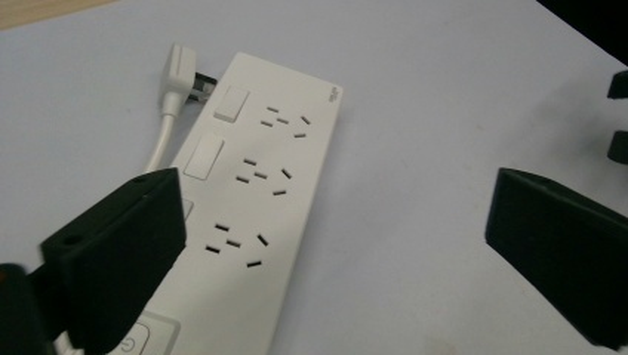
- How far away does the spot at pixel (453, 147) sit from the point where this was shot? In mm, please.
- 266 mm
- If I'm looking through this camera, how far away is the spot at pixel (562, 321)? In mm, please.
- 215 mm
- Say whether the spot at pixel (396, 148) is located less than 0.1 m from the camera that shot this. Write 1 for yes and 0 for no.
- 0
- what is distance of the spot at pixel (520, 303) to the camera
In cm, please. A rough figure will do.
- 21 cm
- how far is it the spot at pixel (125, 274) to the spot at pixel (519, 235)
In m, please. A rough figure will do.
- 0.09 m
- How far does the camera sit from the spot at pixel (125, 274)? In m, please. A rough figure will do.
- 0.07 m
